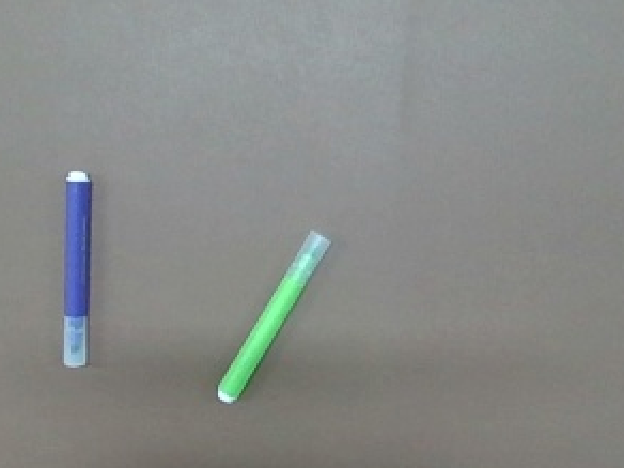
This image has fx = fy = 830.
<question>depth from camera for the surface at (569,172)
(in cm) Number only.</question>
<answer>55.9</answer>
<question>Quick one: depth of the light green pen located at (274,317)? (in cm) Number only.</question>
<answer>55.5</answer>
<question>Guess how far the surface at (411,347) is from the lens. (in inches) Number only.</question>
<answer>22.3</answer>
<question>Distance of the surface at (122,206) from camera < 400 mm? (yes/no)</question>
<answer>No</answer>
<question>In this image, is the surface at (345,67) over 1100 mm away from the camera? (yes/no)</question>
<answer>No</answer>
